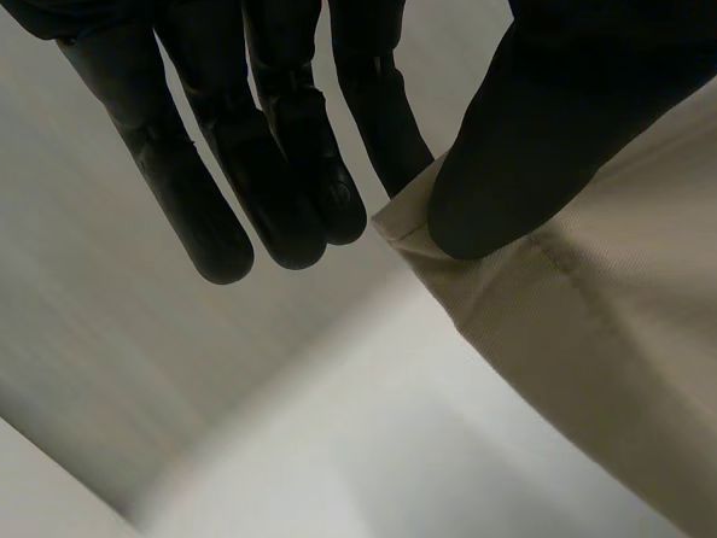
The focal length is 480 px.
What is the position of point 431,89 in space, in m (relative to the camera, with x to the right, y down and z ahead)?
(0.095, -0.234, 0.621)

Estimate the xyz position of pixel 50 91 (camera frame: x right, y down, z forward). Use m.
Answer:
(-0.329, -0.190, 0.496)

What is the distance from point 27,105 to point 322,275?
37.8 cm

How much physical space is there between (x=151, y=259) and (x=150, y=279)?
0.077ft

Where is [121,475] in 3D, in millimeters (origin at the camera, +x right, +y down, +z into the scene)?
(-301, 263, 588)

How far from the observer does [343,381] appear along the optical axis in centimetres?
51.8

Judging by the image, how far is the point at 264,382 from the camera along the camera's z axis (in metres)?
0.60

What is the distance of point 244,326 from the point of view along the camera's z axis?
603 millimetres

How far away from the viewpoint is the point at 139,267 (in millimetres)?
553

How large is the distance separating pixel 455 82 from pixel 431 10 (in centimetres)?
9.3

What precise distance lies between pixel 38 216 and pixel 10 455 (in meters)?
0.26

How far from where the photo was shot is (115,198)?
53.3 centimetres

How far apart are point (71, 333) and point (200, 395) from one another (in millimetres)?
169

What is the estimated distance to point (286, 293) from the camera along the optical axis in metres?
0.61

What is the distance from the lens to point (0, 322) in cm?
52.0

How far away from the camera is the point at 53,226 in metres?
0.52

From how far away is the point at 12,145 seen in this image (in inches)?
19.47

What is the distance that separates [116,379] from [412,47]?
0.55 m
